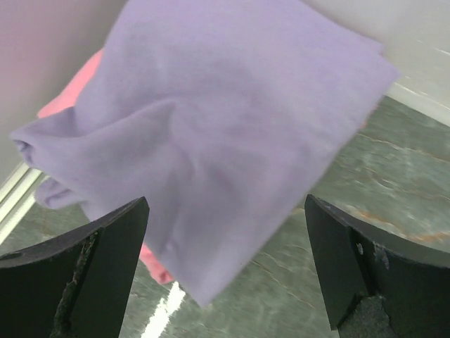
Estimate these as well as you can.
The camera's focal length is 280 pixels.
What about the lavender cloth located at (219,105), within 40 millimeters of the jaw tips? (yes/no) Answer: no
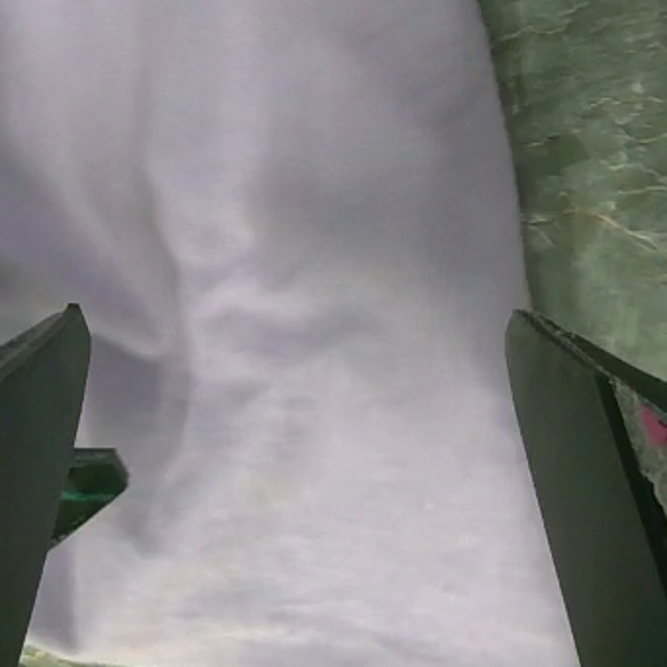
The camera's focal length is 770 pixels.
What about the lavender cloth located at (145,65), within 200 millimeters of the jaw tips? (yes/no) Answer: yes
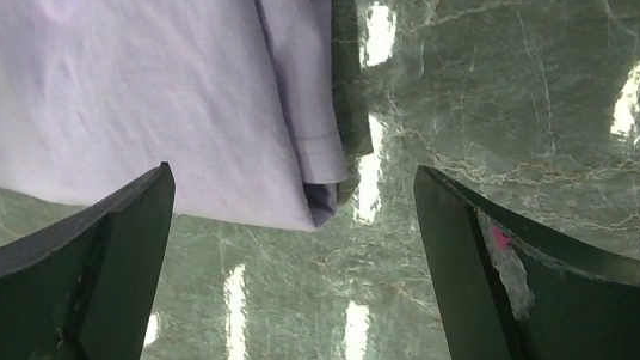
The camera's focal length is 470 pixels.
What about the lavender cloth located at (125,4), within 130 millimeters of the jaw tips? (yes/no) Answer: yes
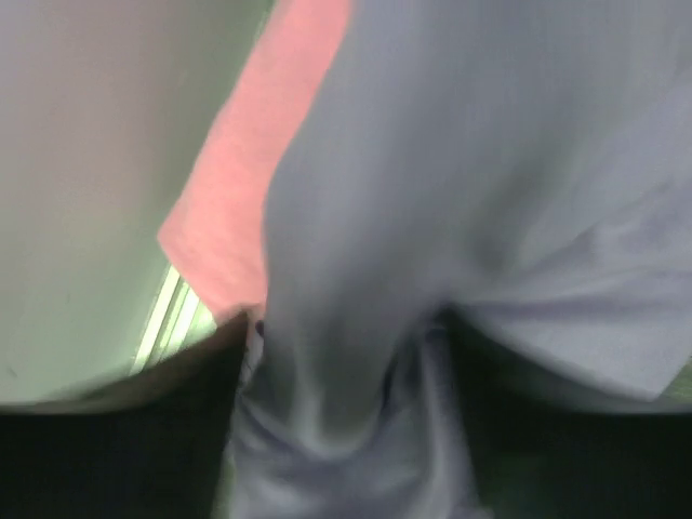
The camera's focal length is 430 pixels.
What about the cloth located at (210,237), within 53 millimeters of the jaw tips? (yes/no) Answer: no
